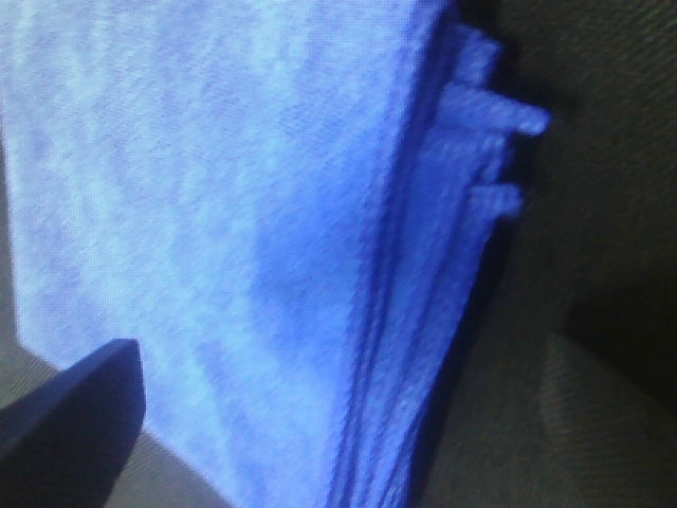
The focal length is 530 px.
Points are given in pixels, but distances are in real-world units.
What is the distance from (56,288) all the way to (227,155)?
0.125 meters

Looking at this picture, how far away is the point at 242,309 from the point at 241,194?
0.119ft

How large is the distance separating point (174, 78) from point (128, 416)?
0.097m

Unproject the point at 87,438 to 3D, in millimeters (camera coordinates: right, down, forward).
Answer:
(-42, 34, 89)

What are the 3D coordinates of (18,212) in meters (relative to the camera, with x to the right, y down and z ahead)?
(-0.136, -0.010, 0.227)

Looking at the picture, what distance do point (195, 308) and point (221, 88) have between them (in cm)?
7.3

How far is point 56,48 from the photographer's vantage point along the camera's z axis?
0.185m

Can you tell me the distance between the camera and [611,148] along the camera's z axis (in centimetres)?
10.8

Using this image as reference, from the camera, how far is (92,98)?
18.2 cm

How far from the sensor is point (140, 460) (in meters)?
0.237

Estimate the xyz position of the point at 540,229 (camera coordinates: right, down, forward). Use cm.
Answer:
(4.5, -0.1, 11.9)

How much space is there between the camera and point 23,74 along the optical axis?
0.655 ft

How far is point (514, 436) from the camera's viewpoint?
0.451 feet

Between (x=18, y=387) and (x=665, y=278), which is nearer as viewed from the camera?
(x=665, y=278)

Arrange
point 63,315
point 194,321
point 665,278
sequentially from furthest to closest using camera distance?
point 63,315 > point 194,321 > point 665,278

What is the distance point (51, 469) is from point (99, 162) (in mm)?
131

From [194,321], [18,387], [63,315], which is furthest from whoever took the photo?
[18,387]

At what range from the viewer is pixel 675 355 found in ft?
0.366

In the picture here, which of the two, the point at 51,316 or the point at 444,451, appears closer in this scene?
the point at 444,451

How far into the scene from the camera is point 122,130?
177 mm

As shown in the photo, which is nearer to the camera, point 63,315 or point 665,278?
point 665,278

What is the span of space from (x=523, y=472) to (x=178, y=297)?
118 mm

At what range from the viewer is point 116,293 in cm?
20.2
